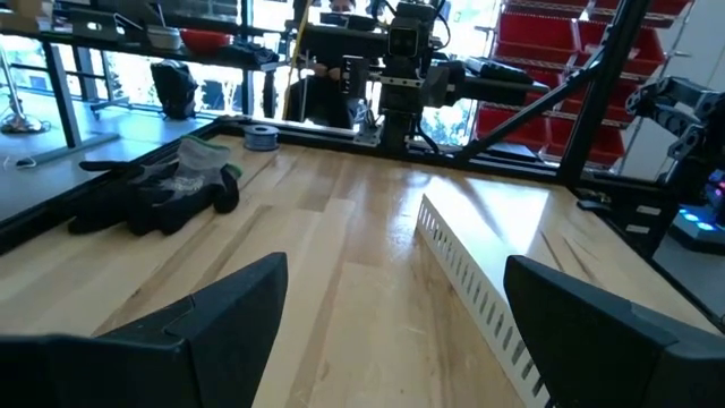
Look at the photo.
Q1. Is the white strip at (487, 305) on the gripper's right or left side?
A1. right

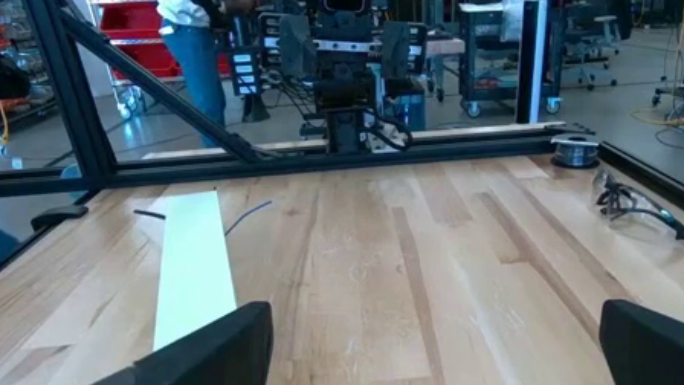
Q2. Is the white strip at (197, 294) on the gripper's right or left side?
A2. left

